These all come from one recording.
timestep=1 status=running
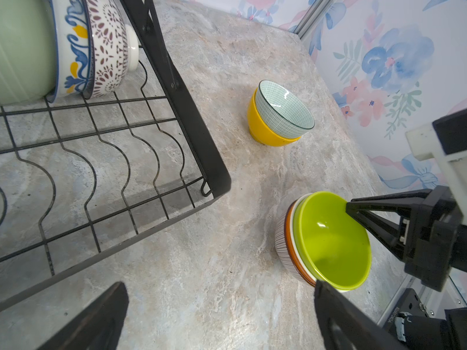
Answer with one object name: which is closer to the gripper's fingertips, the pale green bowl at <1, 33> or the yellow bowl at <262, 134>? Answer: pale green bowl
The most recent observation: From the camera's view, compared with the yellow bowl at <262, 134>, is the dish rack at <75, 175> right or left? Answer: left
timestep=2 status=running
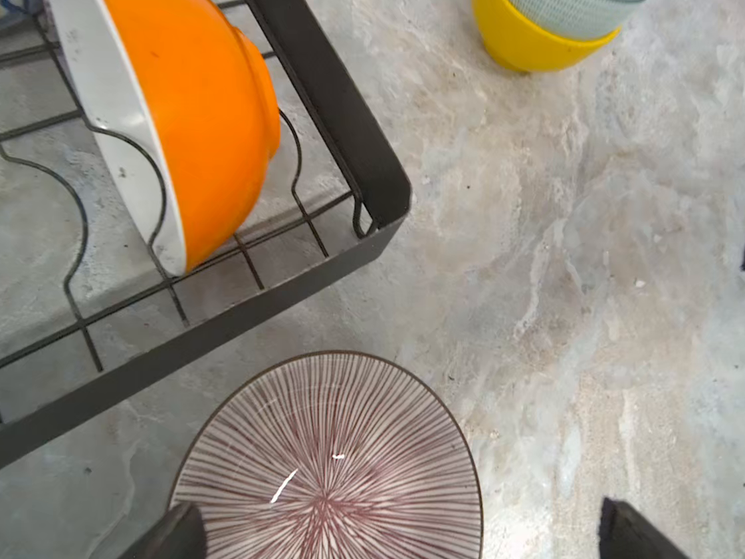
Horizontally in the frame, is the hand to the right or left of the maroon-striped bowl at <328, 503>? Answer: right
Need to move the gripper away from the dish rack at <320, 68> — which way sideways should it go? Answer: right
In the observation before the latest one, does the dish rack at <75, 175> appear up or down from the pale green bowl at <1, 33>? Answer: down
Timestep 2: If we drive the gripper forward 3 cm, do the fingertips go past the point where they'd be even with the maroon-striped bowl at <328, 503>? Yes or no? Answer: no
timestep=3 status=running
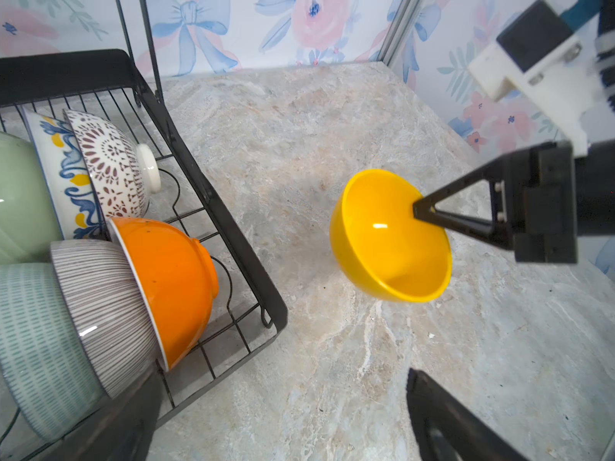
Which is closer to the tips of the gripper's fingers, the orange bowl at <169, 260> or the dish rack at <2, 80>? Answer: orange bowl
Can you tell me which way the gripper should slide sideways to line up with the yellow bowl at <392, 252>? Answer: right
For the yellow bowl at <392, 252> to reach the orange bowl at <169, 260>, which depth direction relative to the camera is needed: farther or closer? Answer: closer
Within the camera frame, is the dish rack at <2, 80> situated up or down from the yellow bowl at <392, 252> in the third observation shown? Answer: up
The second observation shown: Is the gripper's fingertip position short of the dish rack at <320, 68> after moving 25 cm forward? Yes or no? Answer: no
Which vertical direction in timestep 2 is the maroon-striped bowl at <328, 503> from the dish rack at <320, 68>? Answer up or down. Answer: down
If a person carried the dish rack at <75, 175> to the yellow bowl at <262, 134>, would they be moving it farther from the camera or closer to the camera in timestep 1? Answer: farther
